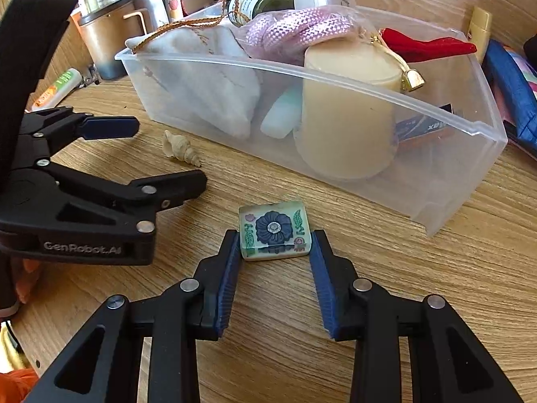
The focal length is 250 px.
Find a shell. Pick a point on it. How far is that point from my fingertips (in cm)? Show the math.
Where the fingertips would meet: at (275, 244), depth ~ 12.9 cm
Shell: at (180, 149), depth ~ 16.8 cm
Ahead = object depth - fingertip depth = 16.8 - 12.9 = 3.9 cm
Right of the fingertips ~ -6.7 cm
Down from the fingertips ~ -5.6 cm
Distance = sqrt(ahead**2 + right**2 + down**2) = sqrt(3.9**2 + (-6.7)**2 + (-5.6)**2) = 9.6 cm
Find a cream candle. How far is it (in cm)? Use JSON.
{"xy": [342, 110], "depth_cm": 10.2}
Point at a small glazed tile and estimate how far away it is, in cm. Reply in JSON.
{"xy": [274, 231], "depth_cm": 12.3}
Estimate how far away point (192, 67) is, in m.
0.129
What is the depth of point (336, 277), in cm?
8.3
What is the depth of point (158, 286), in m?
0.117
